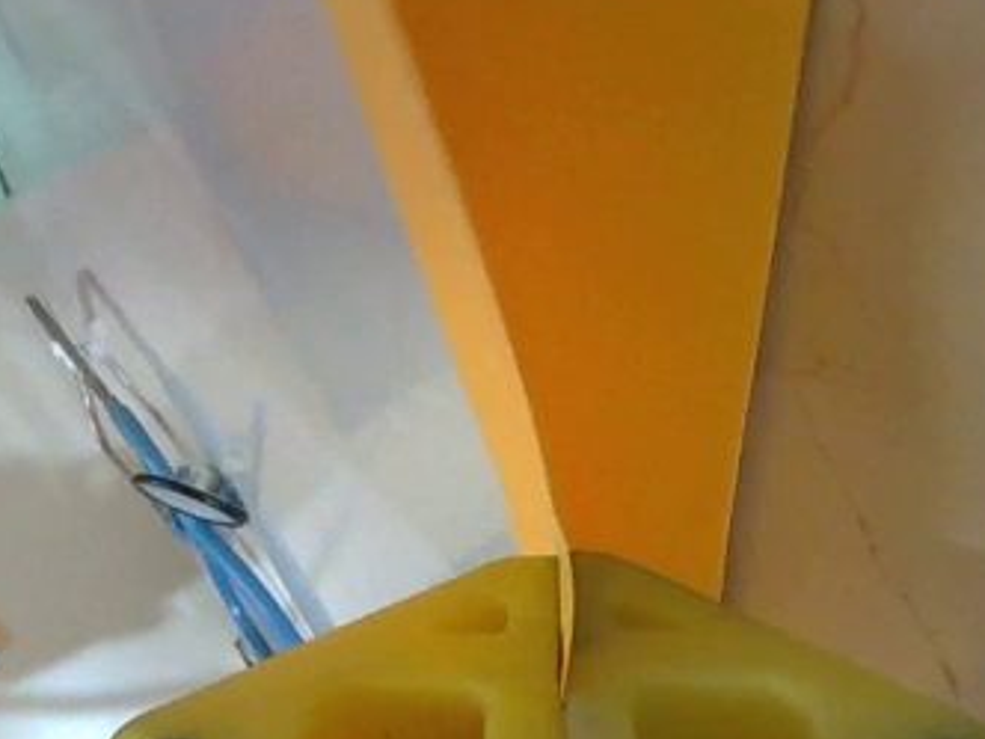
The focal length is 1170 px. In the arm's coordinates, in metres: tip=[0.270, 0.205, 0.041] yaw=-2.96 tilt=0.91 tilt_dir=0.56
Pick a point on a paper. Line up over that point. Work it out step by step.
Paper: at (568, 4)
Going straight down, the gripper lands at: (821, 413)
Gap right in the picture ≈ -0.022 m
Gap up in the picture ≈ 0.039 m
Picture right, in the arm's axes = (cos(yaw), sin(yaw)) = (cos(-2.96), sin(-2.96)) = (-0.984, -0.181)
Picture up, in the arm's axes = (-sin(yaw), cos(yaw)) = (0.181, -0.984)
Move = gap right × picture right + gap up × picture up = -0.022 × (-0.984, -0.181) + 0.039 × (0.181, -0.984) = (0.029, -0.034) m
Goal = tip + move = (0.270, 0.205) + (0.029, -0.034) = (0.299, 0.171) m
Distance to move = √(0.029² + (-0.034)²) = 0.045 m
Lined up before the move (within 0.02 m)? 0.045 ≥ 0.02, so no
